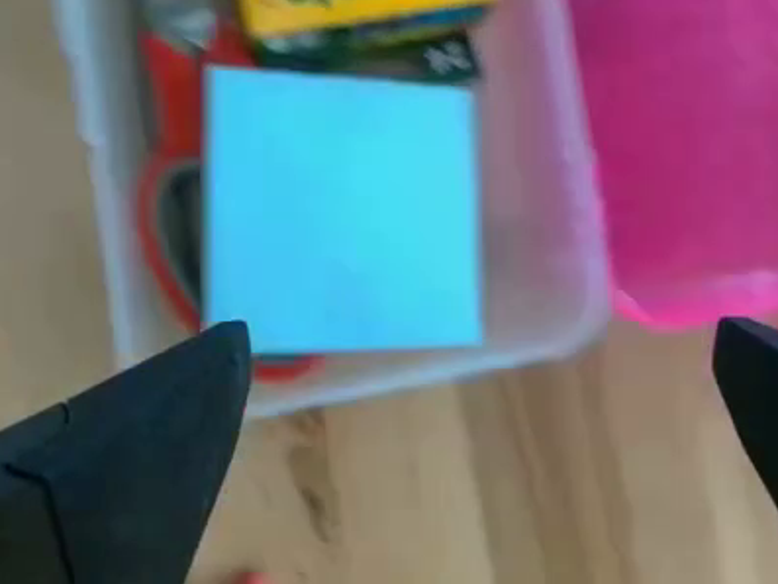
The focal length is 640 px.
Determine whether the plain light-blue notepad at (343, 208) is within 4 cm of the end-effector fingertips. Nope
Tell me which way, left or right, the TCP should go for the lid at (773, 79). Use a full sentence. To reach the lid at (773, 79), the hand has to go right.
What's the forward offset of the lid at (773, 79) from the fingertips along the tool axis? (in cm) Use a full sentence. The fingertips would draw even with the lid at (773, 79) after a forward move of 15.3 cm.
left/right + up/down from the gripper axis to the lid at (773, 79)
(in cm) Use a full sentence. To center the lid at (773, 79) on the tool axis, the gripper moves 11.9 cm to the right and 2.7 cm up.
